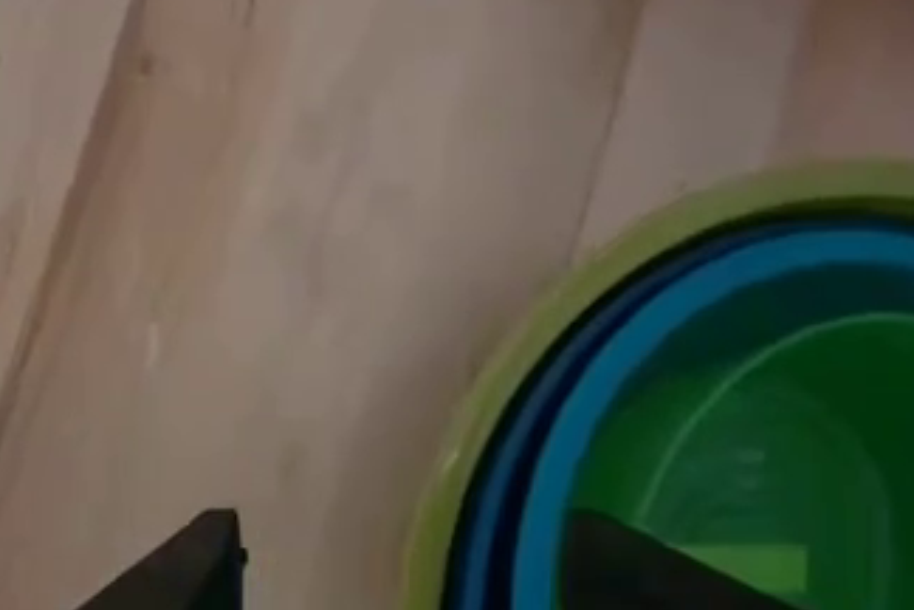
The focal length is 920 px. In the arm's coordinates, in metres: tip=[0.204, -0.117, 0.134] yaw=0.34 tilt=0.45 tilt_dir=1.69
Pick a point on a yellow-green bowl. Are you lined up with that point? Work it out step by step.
Yellow-green bowl: pixel (444, 549)
Spot straight below the gripper: (315, 506)
Error right in the image ≈ 0.018 m
Error up in the image ≈ -0.005 m
Image right, in the arm's axes = (cos(yaw), sin(yaw)) = (cos(0.34), sin(0.34)) = (0.943, 0.333)
Image up, in the arm's axes = (-sin(yaw), cos(yaw)) = (-0.333, 0.943)
Move = error right × image right + error up × image up = 0.018 × (0.943, 0.333) + (-0.005) × (-0.333, 0.943) = (0.019, 0.001) m
New position = tip + move = (0.204, -0.117) + (0.019, 0.001) = (0.223, -0.116) m
Distance to move = √(0.019² + 0.001²) = 0.019 m
Lined up (within 0.02 m)? 0.019 < 0.02, so yes
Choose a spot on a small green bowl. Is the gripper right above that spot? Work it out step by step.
Small green bowl: pixel (875, 481)
Spot straight below the gripper: (315, 506)
Error right in the image ≈ 0.133 m
Error up in the image ≈ 0.007 m
Image right, in the arm's axes = (cos(yaw), sin(yaw)) = (cos(0.34), sin(0.34)) = (0.943, 0.333)
Image up, in the arm's axes = (-sin(yaw), cos(yaw)) = (-0.333, 0.943)
Move = error right × image right + error up × image up = 0.133 × (0.943, 0.333) + 0.007 × (-0.333, 0.943) = (0.123, 0.051) m
New position = tip + move = (0.204, -0.117) + (0.123, 0.051) = (0.327, -0.066) m
Distance to move = √(0.123² + 0.051²) = 0.133 m
Lined up (within 0.02 m)? 0.133 ≥ 0.02, so no
